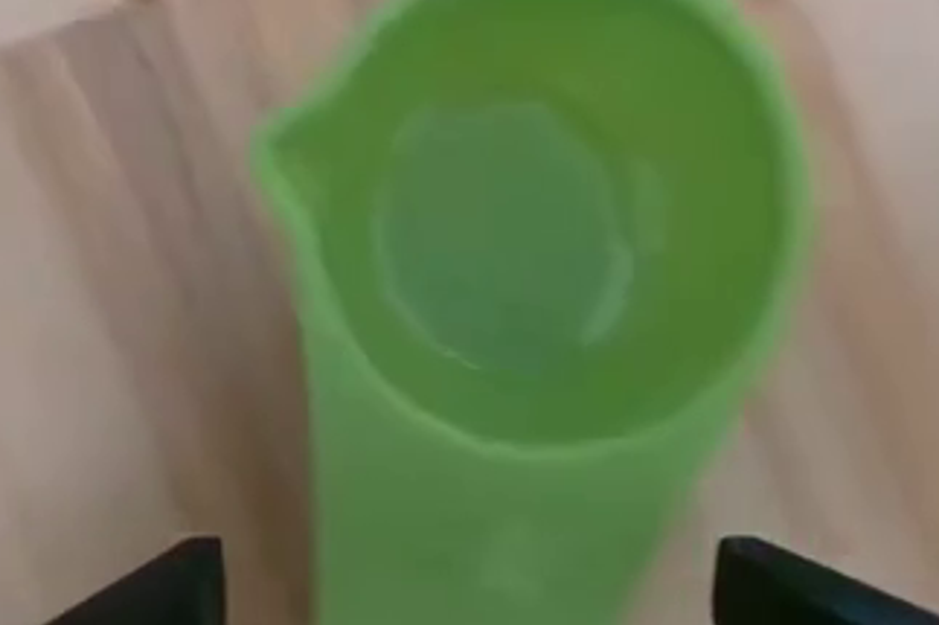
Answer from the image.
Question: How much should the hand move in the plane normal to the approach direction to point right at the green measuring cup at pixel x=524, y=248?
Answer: 6 millimetres to the right, 31 millimetres up

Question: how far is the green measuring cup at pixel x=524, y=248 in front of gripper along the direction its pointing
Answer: 30 millimetres

